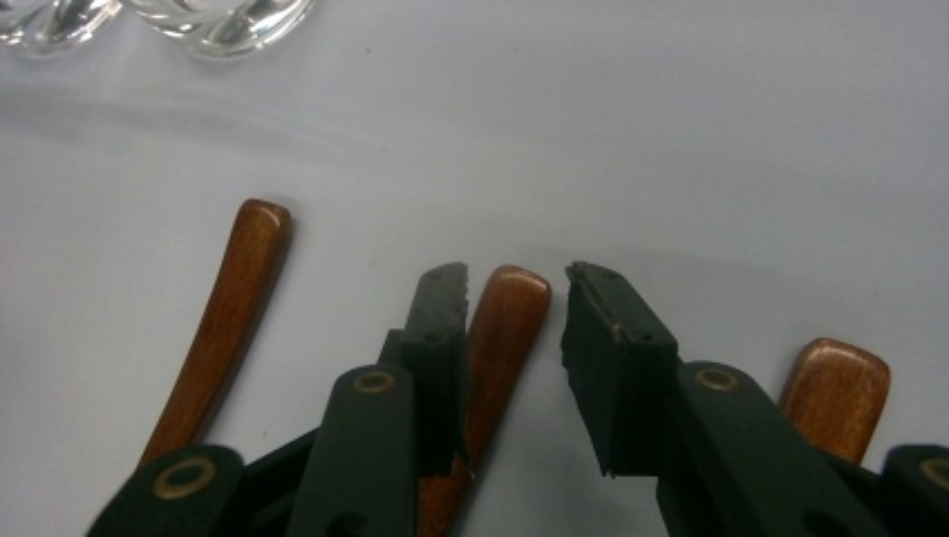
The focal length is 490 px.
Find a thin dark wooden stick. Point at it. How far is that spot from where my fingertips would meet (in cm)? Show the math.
Where the fingertips would meet: at (513, 298), depth ~ 11.2 cm
Thin dark wooden stick: at (251, 262), depth ~ 12.9 cm
Ahead = object depth - fingertip depth = 12.9 - 11.2 = 1.7 cm
Right of the fingertips ~ -6.8 cm
Down from the fingertips ~ -0.8 cm
Total distance = sqrt(ahead**2 + right**2 + down**2) = sqrt(1.7**2 + (-6.8)**2 + (-0.8)**2) = 7.1 cm
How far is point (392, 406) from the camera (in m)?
0.063
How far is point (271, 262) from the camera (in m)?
0.131
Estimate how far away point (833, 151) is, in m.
0.114
